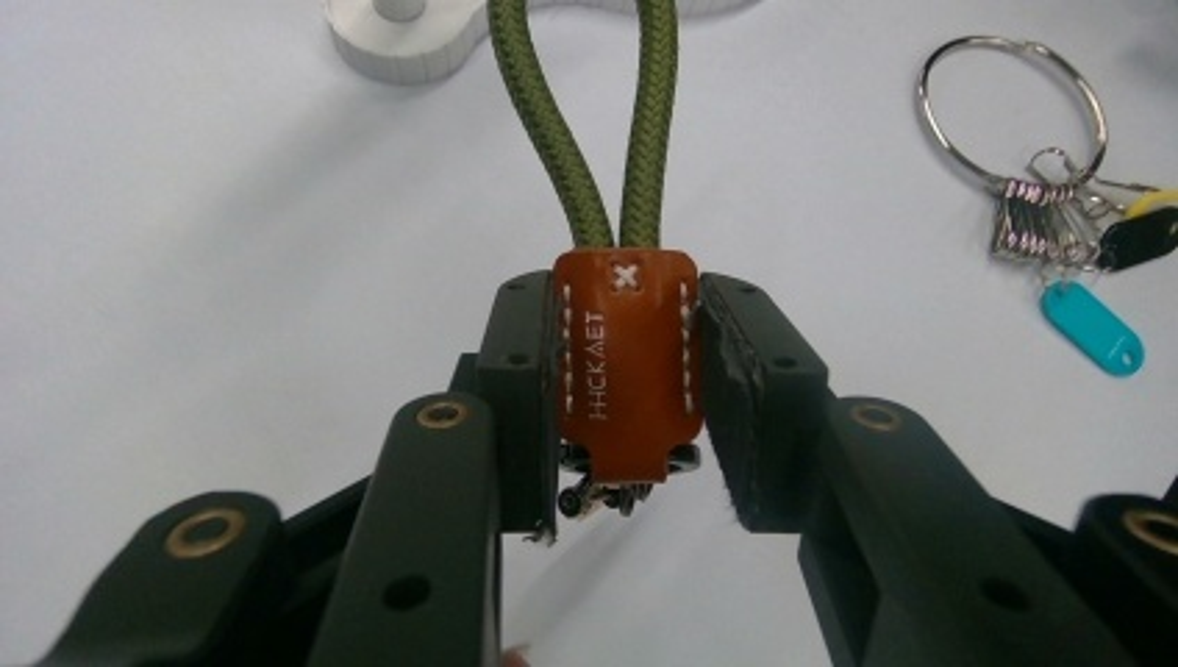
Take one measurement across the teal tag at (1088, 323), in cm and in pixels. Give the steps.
True span ≈ 4.8 cm
Edge pixels: (1048, 287), (1137, 367)
Apparent span = √((1137 - 1048)² + (367 - 287)²) = 120 px
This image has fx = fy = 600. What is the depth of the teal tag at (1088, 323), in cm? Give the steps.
Distance from the camera = focal length · true span / apparent span = 600 · 4.8 / 120 = 24.0 cm
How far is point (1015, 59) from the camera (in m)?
0.286
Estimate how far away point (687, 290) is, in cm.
10.9
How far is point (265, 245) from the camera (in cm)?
21.5
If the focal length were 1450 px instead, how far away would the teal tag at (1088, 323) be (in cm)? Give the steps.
Distance from the camera = focal length · true span / apparent span = 1450 · 4.8 / 120 = 58.0 cm
